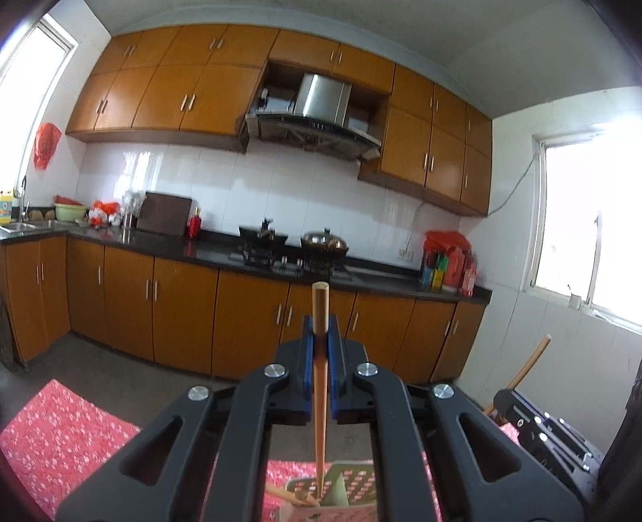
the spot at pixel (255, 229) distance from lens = 1.41 m
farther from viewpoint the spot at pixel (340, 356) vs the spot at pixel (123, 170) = the spot at pixel (123, 170)
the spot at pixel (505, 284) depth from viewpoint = 1.52 m
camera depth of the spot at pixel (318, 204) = 1.86 m
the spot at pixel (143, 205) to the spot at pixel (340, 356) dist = 2.01 m
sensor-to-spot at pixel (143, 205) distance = 1.49 m
